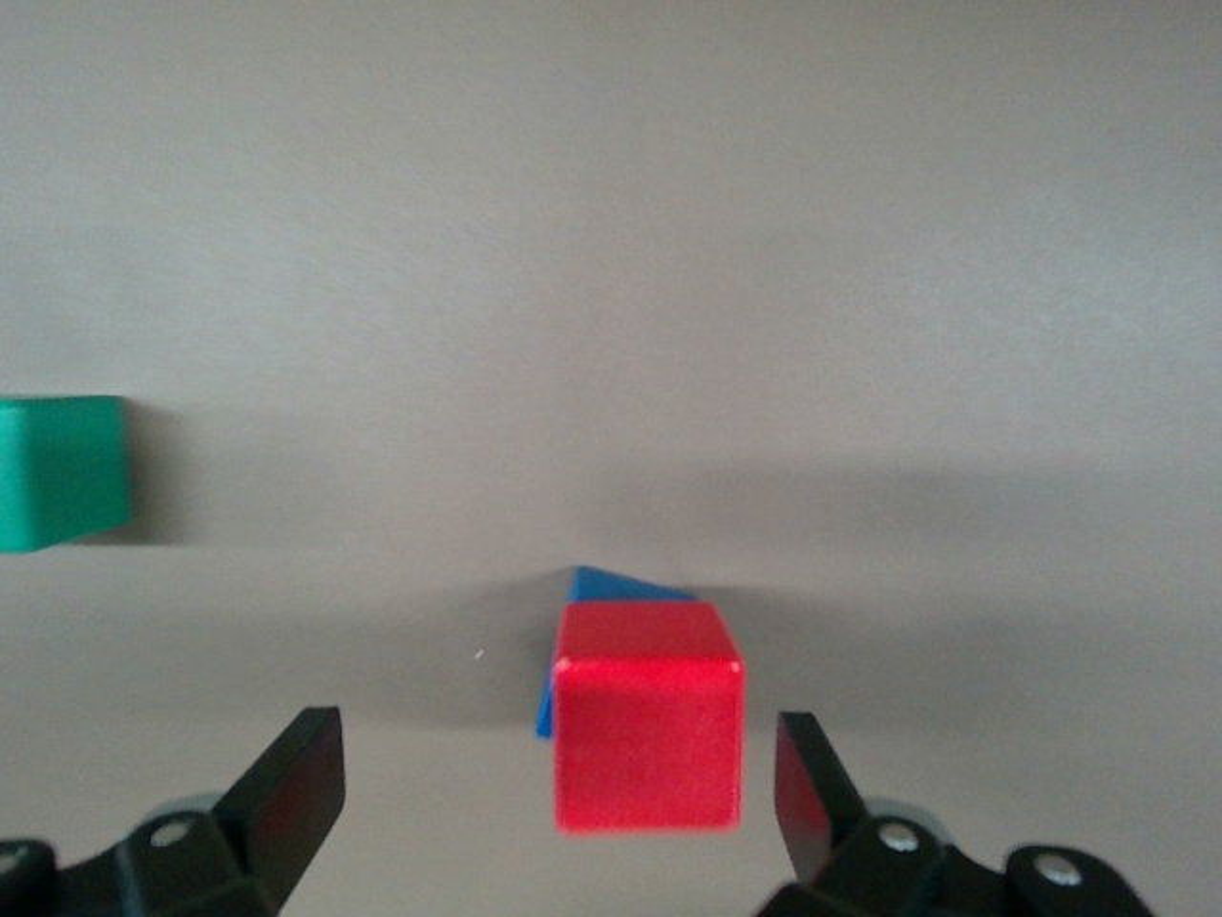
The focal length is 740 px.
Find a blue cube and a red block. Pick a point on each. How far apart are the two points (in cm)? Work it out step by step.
Blue cube: at (606, 583), depth: about 28.0 cm
Red block: at (646, 742), depth: about 18.9 cm
Gap across the image: about 2.8 cm
Depth gap = 28.0 - 18.9 = 9.1 cm
Total distance = sqrt(gap across the image^2 + depth gap^2) = sqrt(2.8^2 + 9.1^2) = 9.5 cm
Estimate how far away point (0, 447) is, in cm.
22.5
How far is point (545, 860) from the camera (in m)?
0.300
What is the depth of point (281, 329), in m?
0.273
